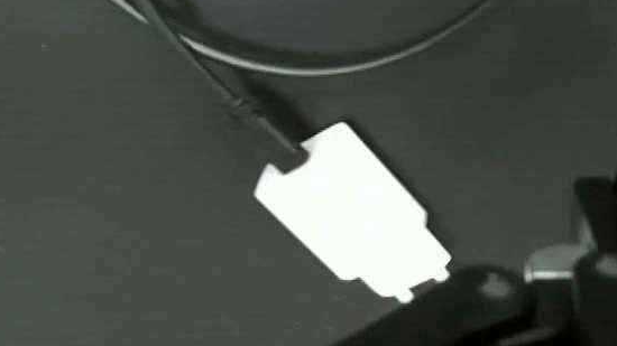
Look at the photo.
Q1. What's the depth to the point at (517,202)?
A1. I'd estimate 0.312 meters.

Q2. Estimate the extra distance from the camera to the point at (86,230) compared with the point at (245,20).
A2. 0.061 meters, approximately.

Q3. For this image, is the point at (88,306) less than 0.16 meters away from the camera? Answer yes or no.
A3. No.

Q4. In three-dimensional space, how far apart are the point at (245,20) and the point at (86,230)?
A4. 0.114 meters or so.

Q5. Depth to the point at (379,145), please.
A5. About 0.304 meters.

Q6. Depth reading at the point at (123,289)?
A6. 0.360 meters, roughly.

